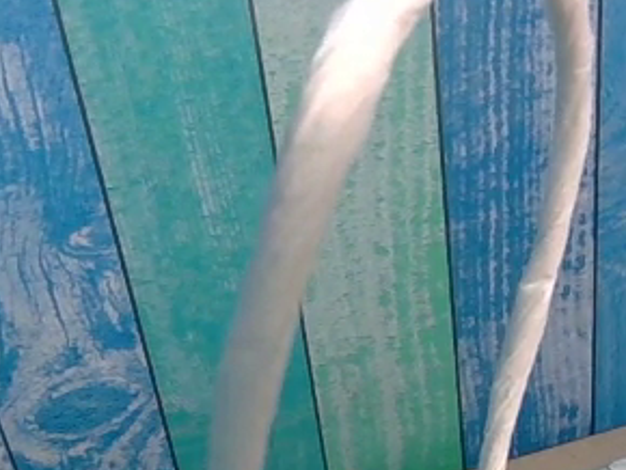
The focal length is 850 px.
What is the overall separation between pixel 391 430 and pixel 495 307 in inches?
4.05

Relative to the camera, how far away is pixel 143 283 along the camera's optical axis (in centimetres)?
47.1

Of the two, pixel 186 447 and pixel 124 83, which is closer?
pixel 124 83

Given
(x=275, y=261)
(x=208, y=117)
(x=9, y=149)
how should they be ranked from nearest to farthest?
(x=275, y=261) < (x=9, y=149) < (x=208, y=117)

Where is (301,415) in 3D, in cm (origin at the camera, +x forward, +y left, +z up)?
(53.2, 0.8, -11.4)

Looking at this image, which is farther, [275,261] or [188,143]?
[188,143]

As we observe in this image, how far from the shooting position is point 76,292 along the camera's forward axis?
0.461m

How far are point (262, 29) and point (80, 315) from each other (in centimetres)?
18.4

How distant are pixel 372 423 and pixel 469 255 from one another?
0.124m

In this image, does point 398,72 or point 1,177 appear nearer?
point 1,177

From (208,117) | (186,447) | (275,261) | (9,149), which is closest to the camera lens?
(275,261)

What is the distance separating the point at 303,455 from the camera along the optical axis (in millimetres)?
542

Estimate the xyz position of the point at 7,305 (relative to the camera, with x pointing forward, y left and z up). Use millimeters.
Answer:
(450, 169, -38)

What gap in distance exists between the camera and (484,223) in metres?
0.523

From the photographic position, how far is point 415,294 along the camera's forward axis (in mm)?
526

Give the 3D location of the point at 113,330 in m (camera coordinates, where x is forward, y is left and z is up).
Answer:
(0.475, 0.115, -0.055)

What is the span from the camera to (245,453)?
44 mm

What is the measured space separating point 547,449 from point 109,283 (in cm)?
31.4

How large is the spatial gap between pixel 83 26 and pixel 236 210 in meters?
0.127

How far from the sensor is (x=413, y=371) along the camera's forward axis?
1.788 feet

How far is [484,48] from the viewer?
1.591 feet

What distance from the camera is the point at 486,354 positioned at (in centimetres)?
55.6

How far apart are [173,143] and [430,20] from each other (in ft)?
0.491
